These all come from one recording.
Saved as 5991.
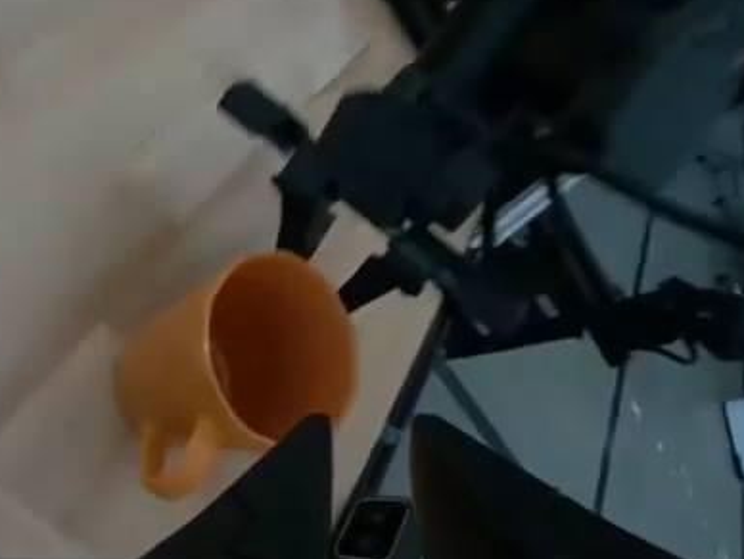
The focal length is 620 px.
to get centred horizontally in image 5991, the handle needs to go right.
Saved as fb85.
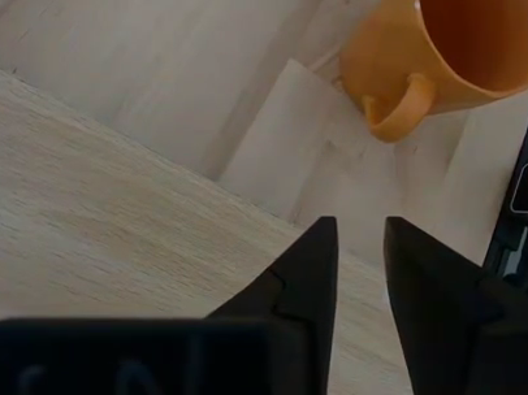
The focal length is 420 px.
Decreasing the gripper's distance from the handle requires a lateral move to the right.
